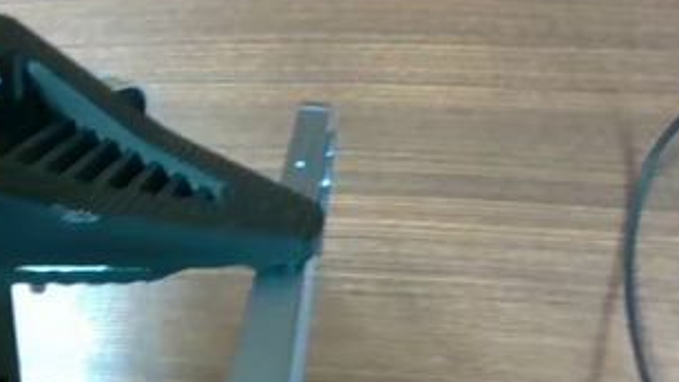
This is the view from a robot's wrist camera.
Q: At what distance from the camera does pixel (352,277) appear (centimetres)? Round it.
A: 36 cm or so.
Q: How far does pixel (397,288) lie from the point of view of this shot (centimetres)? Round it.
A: I'd estimate 35 cm.
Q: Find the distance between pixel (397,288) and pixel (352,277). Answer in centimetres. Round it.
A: I get 2 cm.
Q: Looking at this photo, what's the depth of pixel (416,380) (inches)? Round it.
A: About 13 in from the camera.
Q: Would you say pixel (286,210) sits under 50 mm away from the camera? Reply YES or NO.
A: NO
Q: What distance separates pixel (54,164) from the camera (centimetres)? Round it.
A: Approximately 12 cm.
